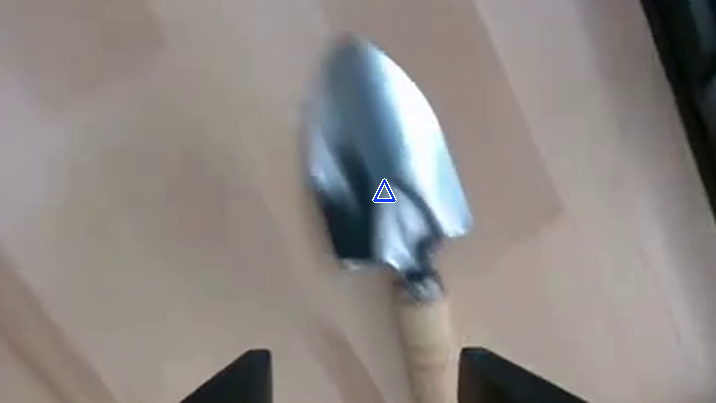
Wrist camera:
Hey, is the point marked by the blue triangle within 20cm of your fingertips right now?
Yep.
